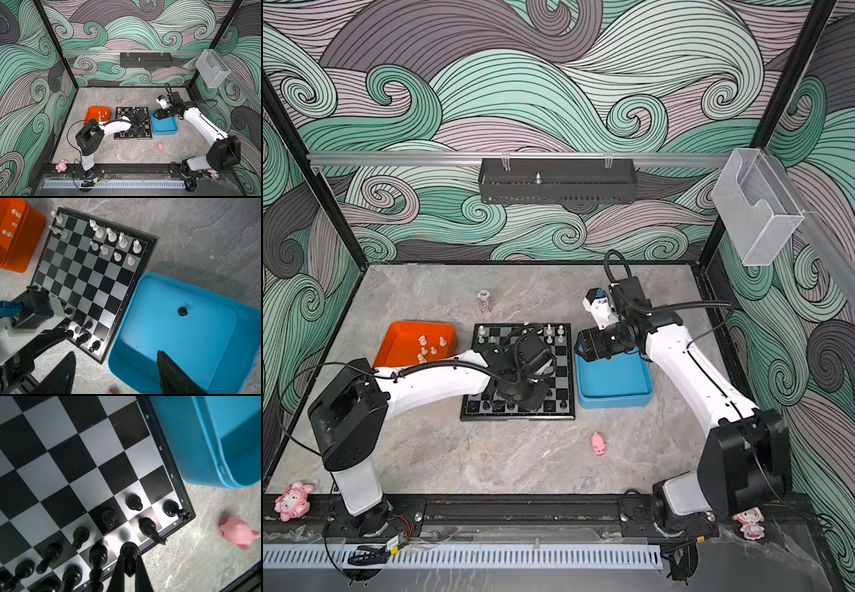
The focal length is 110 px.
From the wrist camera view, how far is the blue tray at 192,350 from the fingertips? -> approx. 19.6 centimeters
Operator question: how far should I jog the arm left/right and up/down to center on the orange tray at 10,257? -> left: 28.1 centimeters, up: 3.7 centimeters
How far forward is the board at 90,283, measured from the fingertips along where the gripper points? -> approx. 18.5 centimeters
